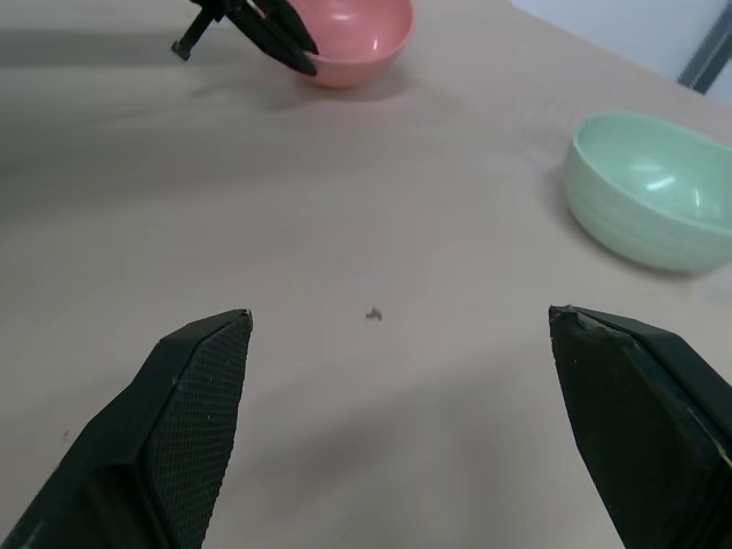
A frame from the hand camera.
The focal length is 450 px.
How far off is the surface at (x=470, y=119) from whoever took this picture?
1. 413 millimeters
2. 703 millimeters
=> 1. 413 millimeters
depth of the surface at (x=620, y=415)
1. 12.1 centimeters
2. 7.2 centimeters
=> 2. 7.2 centimeters
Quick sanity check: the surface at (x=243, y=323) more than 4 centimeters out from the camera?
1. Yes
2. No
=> 1. Yes
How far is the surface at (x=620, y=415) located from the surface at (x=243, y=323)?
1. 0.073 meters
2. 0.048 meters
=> 1. 0.073 meters
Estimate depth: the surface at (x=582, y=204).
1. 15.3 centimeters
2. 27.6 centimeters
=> 2. 27.6 centimeters
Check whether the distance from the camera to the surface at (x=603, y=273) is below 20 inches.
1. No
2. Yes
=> 2. Yes
